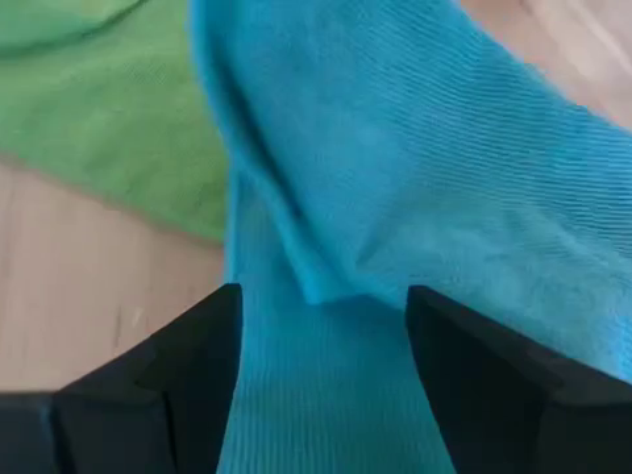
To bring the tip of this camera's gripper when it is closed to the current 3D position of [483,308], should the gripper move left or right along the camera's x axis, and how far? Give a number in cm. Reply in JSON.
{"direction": "right", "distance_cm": 4.1}

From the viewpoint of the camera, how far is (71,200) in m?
0.158

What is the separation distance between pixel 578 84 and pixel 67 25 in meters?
0.275

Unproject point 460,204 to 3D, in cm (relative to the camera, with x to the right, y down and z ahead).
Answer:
(4.4, -1.0, 13.3)

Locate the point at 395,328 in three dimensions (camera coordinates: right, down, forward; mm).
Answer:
(26, 30, 142)

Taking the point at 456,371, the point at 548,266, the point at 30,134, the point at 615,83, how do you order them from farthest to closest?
1. the point at 615,83
2. the point at 30,134
3. the point at 548,266
4. the point at 456,371

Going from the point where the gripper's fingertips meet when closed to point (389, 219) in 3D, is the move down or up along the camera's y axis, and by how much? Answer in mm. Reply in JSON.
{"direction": "up", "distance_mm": 24}

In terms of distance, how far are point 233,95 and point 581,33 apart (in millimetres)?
256

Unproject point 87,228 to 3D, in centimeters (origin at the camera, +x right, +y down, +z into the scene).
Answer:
(-8.4, -0.3, 15.3)

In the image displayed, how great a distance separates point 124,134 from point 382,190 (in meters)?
0.116

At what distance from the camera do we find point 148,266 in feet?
0.487

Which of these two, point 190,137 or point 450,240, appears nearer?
point 450,240

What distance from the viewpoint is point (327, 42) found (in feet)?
0.418

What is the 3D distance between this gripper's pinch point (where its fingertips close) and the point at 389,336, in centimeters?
3.8

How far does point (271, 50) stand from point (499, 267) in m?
0.093

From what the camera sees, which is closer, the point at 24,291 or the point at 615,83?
the point at 24,291

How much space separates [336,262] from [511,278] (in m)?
0.050

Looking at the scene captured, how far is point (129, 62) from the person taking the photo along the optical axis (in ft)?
0.663

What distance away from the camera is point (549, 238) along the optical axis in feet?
0.433

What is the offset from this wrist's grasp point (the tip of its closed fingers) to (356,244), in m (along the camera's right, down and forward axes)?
(0.007, -0.017, 0.019)

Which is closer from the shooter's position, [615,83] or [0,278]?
[0,278]

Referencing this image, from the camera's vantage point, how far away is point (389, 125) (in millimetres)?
132

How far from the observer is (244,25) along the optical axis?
12.6 centimetres

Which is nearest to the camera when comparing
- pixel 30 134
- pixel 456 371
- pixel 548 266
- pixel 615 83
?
pixel 456 371

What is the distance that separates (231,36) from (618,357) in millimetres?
143

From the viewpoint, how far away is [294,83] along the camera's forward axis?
0.429ft

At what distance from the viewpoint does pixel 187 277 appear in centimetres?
14.9
